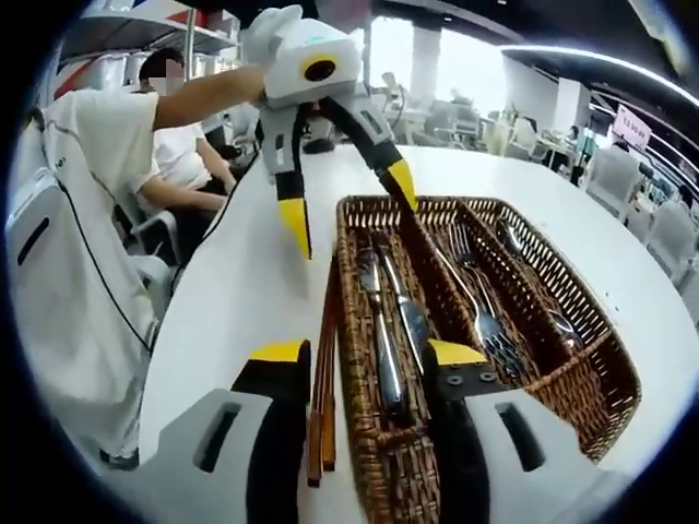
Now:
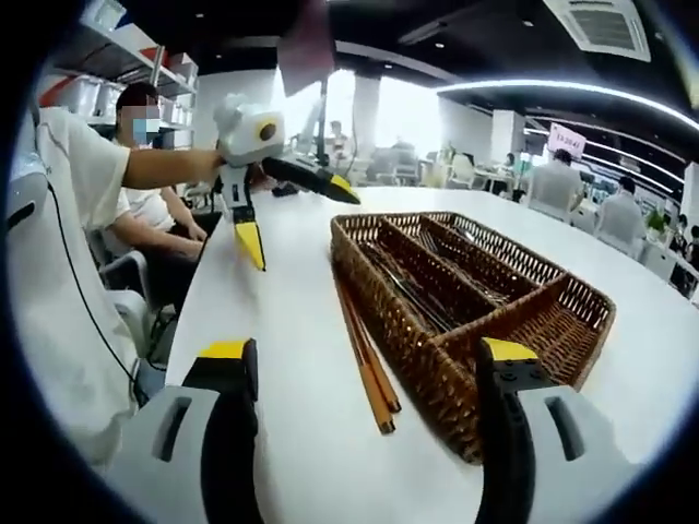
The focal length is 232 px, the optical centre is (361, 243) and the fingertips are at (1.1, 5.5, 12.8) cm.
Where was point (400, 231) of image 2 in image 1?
[422, 228]
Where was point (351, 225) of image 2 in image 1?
[366, 208]
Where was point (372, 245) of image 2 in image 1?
[390, 233]
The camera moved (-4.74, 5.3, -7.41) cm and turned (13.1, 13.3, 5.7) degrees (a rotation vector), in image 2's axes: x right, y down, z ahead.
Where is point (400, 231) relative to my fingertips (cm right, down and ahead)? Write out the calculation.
In image 1: (422, 228)
Lens distortion: small
With the camera's turn undone = (422, 228) rotated by (-13.1, -13.3, -5.7) degrees = (368, 278)
Disparity in y = 278 - 231 = 47 px
Pixels from centre = 278 - 243 = 35 px
Depth = (focal length * move down - pixels from centre * move ahead) / disparity = (232 * 5.3 - 35 * (-7.41)) / 47 = (1229.6 - (-259.35)) / 47 = 1488.95 / 47 = 31.7 cm
Right of the camera = (x - centre x) * depth / focal length = (400 - 361) * 31.7 / 232 = 5.3 cm
Down from the camera = (y - centre y) * depth / focal length = (231 - 243) * 31.7 / 232 = -1.6 cm
From the fingertips = (right, down, depth) - fingertips = (5.3, -1.6, 31.7) - (1.1, 5.5, 12.8) = (4.2, -7.1, 18.9) cm
Would the fingertips close on that exact spot? no
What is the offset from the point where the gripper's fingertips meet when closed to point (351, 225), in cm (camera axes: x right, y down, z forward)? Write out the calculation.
In image 1: (366, 208)
Lens distortion: small
With the camera's turn undone = (366, 208) rotated by (-13.1, -13.3, -5.7) degrees = (311, 264)
Disparity in x = 311 - 351 = -40 px
Pixels from centre = 311 - 361 = -50 px
Depth = (focal length * move right - pixels from centre * move ahead) / disparity = (232 * (-4.74) - (-50) * (-7.41)) / (-40) = (-1099.68 - 370.5) / (-40) = -1470.18 / (-40) = 36.8 cm
Right of the camera = (x - centre x) * depth / focal length = (351 - 361) * 36.8 / 232 = -1.6 cm
Down from the camera = (y - centre y) * depth / focal length = (225 - 243) * 36.8 / 232 = -2.9 cm
From the fingertips = (right, down, depth) - fingertips = (-1.6, -2.9, 36.8) - (1.1, 5.5, 12.8) = (-2.7, -8.4, 24.0) cm
Would the fingertips close on that exact spot? no
